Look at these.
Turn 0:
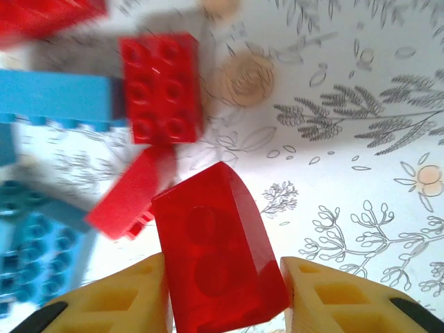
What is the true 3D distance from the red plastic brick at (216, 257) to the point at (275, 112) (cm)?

8.4 cm

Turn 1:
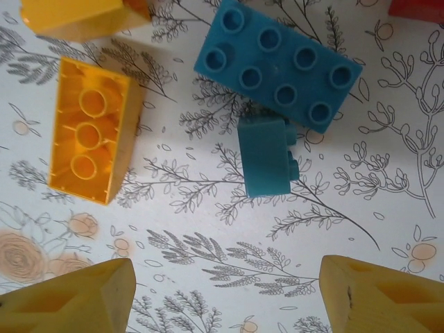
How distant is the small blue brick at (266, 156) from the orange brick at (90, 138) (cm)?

8.3 cm

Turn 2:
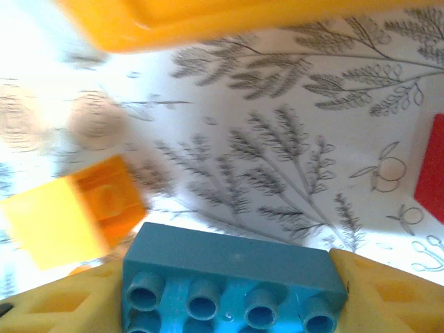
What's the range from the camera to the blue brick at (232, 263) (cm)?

7.8 cm

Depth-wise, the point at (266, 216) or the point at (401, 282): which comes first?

the point at (401, 282)

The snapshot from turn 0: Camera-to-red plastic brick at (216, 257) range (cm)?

7.9 cm

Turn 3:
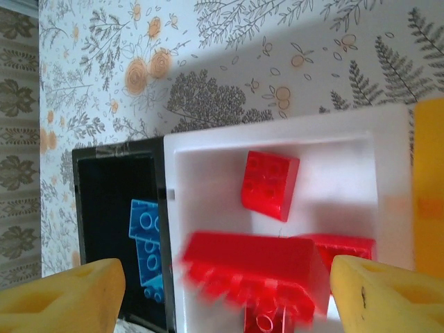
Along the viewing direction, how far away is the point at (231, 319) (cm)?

19.2 cm

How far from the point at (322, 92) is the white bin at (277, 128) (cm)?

8.4 cm

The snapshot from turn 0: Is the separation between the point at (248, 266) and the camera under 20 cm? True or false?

true

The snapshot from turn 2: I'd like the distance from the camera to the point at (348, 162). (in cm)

9.9 cm

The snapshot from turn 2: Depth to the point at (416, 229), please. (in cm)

10.1 cm

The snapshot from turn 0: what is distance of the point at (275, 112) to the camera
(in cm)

13.6 cm

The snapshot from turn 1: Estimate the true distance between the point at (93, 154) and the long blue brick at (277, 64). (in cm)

9.4 cm

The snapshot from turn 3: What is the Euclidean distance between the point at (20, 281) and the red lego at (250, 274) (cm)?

65.6 cm

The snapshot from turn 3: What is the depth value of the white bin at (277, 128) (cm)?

11.7 cm

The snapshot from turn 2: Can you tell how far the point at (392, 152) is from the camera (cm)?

9.5 cm

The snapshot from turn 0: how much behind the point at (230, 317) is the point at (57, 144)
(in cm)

8.1 cm

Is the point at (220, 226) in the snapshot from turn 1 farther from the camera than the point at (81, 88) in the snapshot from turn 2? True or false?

true

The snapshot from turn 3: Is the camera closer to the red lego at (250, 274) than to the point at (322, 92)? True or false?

true

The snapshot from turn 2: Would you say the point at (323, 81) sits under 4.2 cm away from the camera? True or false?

false

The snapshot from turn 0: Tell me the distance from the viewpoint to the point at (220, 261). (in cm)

7.8 cm

